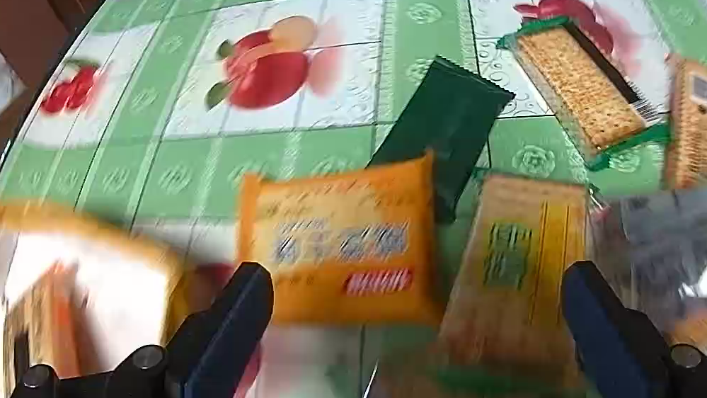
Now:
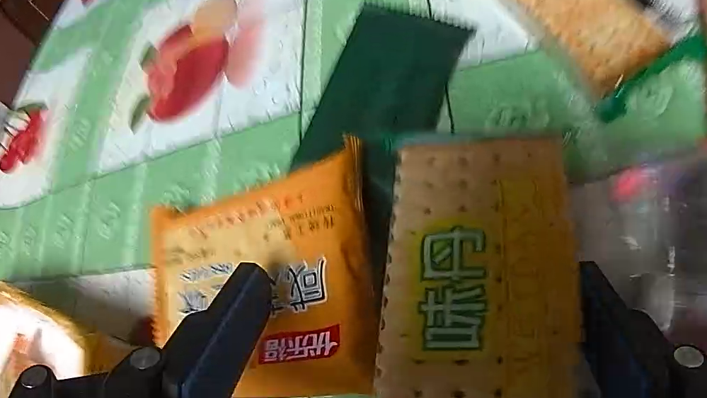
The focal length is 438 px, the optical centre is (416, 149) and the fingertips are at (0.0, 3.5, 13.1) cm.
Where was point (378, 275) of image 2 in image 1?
[440, 244]
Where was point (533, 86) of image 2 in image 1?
[548, 139]
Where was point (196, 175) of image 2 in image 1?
[273, 156]
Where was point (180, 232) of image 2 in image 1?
[276, 193]
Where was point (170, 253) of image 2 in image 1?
[262, 209]
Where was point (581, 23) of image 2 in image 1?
[588, 104]
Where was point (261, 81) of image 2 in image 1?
[339, 95]
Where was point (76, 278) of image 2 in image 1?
[131, 223]
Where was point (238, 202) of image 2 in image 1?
[333, 179]
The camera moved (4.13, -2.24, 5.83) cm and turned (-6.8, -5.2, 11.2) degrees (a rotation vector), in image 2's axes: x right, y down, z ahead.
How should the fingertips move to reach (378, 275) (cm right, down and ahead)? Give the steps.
Same point in image 1: (440, 244)
Lens distortion: small
Corrected for the turn = (440, 244) rotated by (6.8, 5.2, -11.2) degrees = (492, 181)
Parallax in x = 492 - 378 = 114 px
Pixels from centre = 492 - 416 = 76 px
Depth = (focal length · move right - pixels from centre · move ahead) / parallax = (438 · 4.13 - 76 · 5.83) / 114 = (1808.94 - 443.08) / 114 = 1365.86 / 114 = 12.0 cm
Right of the camera ≈ -1.1 cm
Down from the camera ≈ 3.6 cm
Offset = (right, down, depth) - fingertips = (-1.1, 3.6, 12.0) - (0.0, 3.5, 13.1) = (-1.1, 0.1, -1.1) cm
Is that point where the fingertips would close? yes
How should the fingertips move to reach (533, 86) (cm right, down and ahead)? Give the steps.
Same point in image 1: (548, 139)
Lens distortion: small
Corrected for the turn = (548, 139) rotated by (6.8, 5.2, -11.2) degrees = (585, 55)
Parallax in x = 585 - 533 = 52 px
Pixels from centre = 585 - 416 = 169 px
Depth = (focal length · move right - pixels from centre · move ahead) / parallax = (438 · 4.13 - 169 · 5.83) / 52 = (1808.94 - 985.27) / 52 = 823.67 / 52 = 15.8 cm
Right of the camera ≈ 4.4 cm
Down from the camera ≈ -2.4 cm
Offset = (right, down, depth) - fingertips = (4.4, -2.4, 15.8) - (0.0, 3.5, 13.1) = (4.4, -5.9, 2.7) cm
Is that point where the fingertips would close? no
